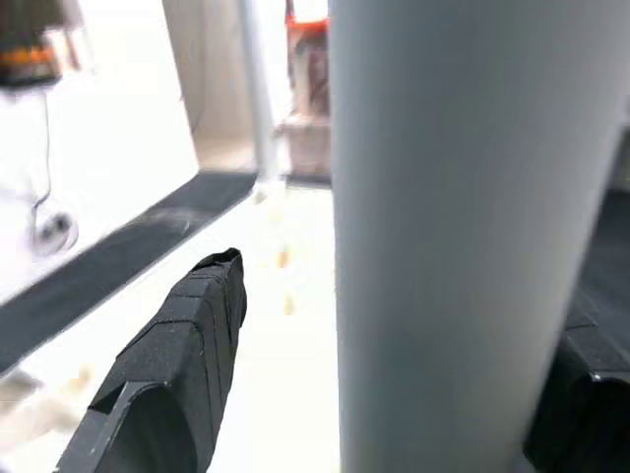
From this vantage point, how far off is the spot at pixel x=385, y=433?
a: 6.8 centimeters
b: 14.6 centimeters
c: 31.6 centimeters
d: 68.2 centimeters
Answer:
a
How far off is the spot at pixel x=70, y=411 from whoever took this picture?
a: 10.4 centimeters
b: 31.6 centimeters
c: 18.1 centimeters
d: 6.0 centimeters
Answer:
b
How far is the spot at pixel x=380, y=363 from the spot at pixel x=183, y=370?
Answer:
3.1 centimeters
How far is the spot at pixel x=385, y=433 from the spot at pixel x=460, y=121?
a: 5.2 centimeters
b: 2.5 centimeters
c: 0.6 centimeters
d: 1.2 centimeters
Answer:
a
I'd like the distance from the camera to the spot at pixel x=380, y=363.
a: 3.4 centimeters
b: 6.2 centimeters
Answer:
b
